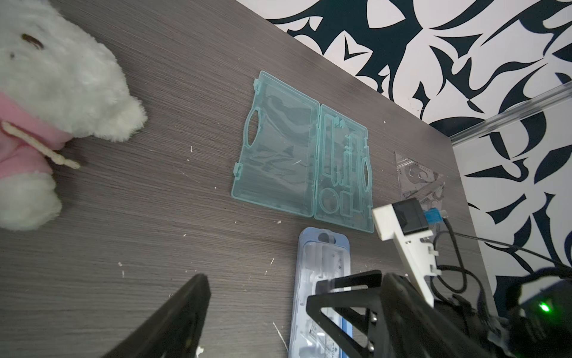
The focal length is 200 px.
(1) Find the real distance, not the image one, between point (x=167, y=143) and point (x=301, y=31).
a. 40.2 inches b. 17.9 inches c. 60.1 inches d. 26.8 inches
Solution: b
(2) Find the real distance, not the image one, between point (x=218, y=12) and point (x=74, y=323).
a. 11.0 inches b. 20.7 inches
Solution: b
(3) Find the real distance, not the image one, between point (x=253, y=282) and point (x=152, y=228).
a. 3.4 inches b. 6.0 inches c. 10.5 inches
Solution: b
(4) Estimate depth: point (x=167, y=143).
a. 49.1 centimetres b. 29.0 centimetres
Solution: b
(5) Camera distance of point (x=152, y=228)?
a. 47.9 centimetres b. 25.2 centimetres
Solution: b
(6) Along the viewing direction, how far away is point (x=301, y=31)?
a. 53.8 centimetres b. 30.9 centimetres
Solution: a
